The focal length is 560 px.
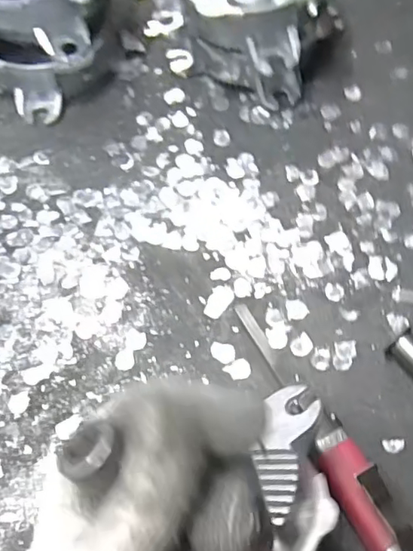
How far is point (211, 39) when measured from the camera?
0.54 meters

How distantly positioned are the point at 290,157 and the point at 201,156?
0.262ft

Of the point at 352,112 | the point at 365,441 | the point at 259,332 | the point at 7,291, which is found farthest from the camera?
the point at 352,112

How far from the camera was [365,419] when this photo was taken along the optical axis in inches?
15.48

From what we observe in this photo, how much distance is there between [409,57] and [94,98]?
30.6cm

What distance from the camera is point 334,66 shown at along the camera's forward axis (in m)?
0.58

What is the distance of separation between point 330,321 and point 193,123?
238mm

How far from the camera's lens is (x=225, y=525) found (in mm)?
188

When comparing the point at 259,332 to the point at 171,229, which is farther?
the point at 171,229

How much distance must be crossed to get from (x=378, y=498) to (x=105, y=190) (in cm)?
35.1

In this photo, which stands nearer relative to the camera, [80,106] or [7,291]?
[7,291]

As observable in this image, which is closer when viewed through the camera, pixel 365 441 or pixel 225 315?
pixel 365 441

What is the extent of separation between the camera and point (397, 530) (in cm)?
31.1

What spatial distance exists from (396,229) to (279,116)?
15.7cm

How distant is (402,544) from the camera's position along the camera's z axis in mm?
310

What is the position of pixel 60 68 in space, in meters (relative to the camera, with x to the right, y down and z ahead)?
(-0.127, -0.178, 0.550)

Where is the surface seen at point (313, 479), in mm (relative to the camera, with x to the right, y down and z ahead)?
(65, 122, 319)

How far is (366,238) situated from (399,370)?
4.78 inches

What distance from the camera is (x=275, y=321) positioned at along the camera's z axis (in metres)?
0.44

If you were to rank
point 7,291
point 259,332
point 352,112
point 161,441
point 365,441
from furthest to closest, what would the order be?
point 352,112 > point 7,291 > point 259,332 > point 365,441 > point 161,441

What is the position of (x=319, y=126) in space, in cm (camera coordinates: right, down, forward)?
(10.5, -13.2, 54.0)

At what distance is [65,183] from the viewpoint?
535 mm

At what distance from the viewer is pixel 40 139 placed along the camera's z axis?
0.56 metres
